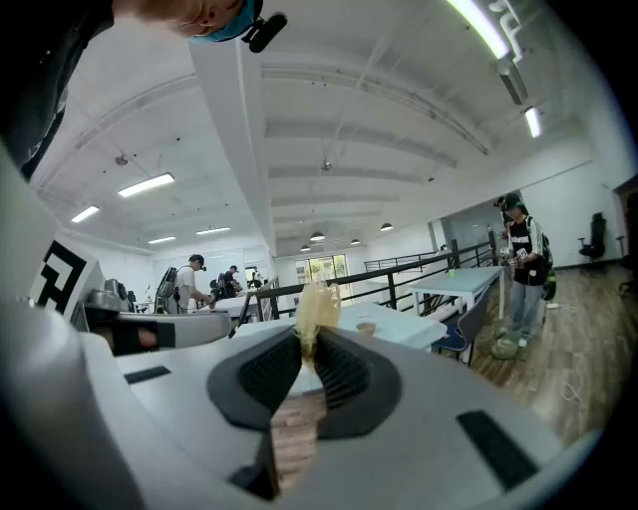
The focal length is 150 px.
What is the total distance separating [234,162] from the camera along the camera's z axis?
1.11 meters

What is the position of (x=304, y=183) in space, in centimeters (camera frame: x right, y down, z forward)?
(-18.7, -206.0, 419.5)

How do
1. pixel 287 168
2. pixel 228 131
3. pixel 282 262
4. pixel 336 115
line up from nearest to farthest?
pixel 228 131, pixel 336 115, pixel 287 168, pixel 282 262

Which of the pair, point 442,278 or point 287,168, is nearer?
point 442,278

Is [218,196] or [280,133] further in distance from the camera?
[218,196]

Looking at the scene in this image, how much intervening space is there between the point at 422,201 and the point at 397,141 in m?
3.15

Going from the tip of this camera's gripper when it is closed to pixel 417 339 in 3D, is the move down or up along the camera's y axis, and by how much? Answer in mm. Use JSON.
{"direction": "down", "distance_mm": 387}

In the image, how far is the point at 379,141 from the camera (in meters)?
2.60

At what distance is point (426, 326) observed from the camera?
2.159 feet

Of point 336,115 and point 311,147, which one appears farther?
point 311,147

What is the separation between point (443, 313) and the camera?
1816 millimetres

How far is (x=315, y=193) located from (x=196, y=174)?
349.7 cm

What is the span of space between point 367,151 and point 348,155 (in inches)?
19.39

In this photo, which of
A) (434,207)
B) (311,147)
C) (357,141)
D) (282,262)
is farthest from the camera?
(282,262)

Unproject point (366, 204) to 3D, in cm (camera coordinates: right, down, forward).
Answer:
(229.0, -203.0, 585.9)

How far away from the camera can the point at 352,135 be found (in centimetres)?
246.5

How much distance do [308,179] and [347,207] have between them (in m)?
2.47

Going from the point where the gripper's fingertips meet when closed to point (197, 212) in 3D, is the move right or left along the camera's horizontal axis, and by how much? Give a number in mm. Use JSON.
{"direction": "left", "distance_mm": 3686}

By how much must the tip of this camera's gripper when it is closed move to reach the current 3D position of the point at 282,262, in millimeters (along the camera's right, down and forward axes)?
(-1257, 340, 6538)

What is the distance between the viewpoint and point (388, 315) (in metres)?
0.95

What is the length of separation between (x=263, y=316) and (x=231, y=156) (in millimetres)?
1488

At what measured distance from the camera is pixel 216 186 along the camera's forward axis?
3.39 m

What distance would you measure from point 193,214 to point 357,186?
5.51m

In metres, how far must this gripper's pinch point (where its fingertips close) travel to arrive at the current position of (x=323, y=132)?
3.21

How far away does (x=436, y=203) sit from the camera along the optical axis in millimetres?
4303

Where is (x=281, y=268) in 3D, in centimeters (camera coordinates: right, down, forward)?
(-130.5, 65.9, 661.3)

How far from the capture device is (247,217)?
517.7cm
